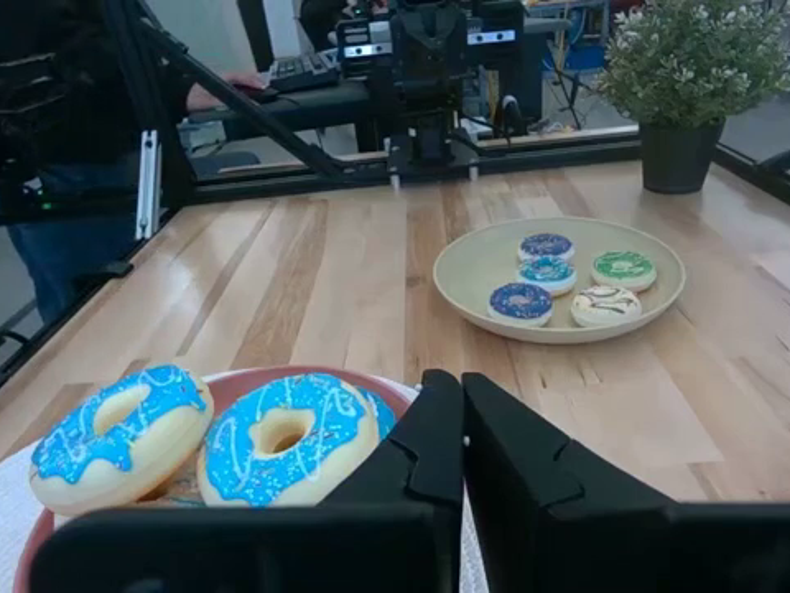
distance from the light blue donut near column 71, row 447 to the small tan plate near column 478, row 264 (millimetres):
350
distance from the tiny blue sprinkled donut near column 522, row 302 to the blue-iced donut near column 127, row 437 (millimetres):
282
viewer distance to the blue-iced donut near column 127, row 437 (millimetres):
228
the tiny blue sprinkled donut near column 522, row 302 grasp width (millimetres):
47
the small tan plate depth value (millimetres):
492
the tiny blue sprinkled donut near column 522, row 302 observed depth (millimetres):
410
